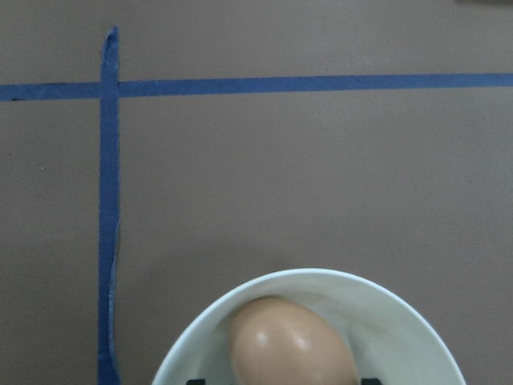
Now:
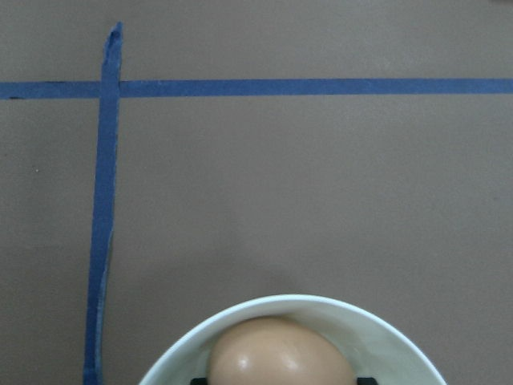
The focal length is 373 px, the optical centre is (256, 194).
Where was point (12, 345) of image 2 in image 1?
[26, 336]
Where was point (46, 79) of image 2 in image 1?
[47, 81]
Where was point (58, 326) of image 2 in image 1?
[71, 315]
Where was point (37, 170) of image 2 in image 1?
[42, 168]
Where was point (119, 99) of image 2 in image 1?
[119, 99]
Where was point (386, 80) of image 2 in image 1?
[367, 77]
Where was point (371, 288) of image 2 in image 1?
[364, 266]
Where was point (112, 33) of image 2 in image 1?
[109, 36]
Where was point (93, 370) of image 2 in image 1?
[107, 355]
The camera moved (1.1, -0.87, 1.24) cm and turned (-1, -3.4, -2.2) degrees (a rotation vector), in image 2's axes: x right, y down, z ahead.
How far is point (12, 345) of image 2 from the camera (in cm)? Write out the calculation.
Match in image 1: (26, 336)
Lens distortion: small
With the camera's turn undone = (26, 336) rotated by (1, 3.4, 2.2) degrees = (52, 316)
Disparity in x = 52 - 12 = 40 px
Pixels from centre = 52 - 256 = -204 px
Depth = (focal length * move right - pixels from centre * move ahead) / disparity = (373 * 1.1 - (-204) * 1.24) / 40 = (410.3 - (-252.96)) / 40 = 663.26 / 40 = 16.6 cm
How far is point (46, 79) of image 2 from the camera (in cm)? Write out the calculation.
Match in image 1: (47, 81)
Lens distortion: small
With the camera's turn undone = (47, 81) rotated by (1, 3.4, 2.2) degrees = (79, 70)
Disparity in x = 79 - 46 = 33 px
Pixels from centre = 79 - 256 = -177 px
Depth = (focal length * move right - pixels from centre * move ahead) / disparity = (373 * 1.1 - (-177) * 1.24) / 33 = (410.3 - (-219.48)) / 33 = 629.78 / 33 = 19.1 cm
